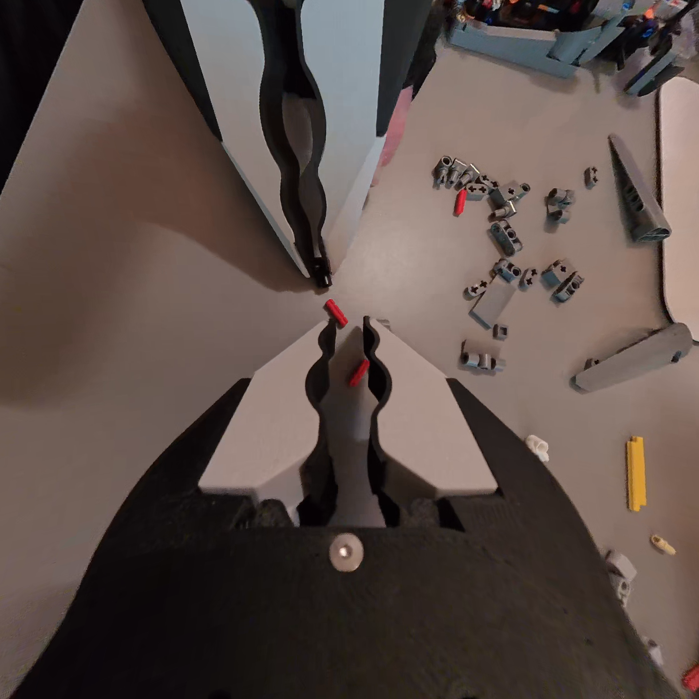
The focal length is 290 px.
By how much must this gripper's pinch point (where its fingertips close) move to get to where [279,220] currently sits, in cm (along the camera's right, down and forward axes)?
(-3.1, -4.1, -2.6)

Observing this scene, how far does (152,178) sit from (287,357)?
126mm

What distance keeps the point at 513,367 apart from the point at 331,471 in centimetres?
12.2

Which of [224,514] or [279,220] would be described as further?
[279,220]

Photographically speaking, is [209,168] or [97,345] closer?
[97,345]

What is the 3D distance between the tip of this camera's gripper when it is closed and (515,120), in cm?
19.3

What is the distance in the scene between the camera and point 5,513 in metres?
0.117

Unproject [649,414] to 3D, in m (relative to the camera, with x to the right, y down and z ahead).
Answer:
(0.196, 0.042, 0.192)

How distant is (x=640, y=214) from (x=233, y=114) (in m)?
0.264

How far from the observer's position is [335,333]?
148 mm

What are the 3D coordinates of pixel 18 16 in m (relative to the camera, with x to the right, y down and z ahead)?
(-0.158, -0.159, 0.140)

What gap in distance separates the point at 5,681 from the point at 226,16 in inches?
9.62

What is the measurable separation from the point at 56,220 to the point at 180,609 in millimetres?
174

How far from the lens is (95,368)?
0.429ft

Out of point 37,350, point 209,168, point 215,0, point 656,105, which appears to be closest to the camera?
point 215,0

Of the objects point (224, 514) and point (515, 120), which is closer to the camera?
point (224, 514)

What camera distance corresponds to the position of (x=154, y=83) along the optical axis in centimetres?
15.4

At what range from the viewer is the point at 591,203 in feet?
0.684

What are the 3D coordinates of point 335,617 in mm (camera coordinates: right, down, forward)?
(-2, 39, 42)

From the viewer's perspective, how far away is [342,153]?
108 millimetres

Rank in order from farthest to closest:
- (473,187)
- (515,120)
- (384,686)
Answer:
(515,120), (473,187), (384,686)

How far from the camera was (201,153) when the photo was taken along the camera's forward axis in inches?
6.09

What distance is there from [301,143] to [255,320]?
106 millimetres

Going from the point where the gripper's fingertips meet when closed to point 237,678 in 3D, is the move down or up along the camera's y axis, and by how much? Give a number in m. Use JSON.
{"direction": "down", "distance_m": 0.057}

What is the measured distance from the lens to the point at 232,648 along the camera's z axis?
0.130ft

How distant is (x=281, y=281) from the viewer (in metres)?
0.154

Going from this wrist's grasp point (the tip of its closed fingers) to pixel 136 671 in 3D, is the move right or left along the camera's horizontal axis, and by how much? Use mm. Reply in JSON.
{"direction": "left", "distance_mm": 28}
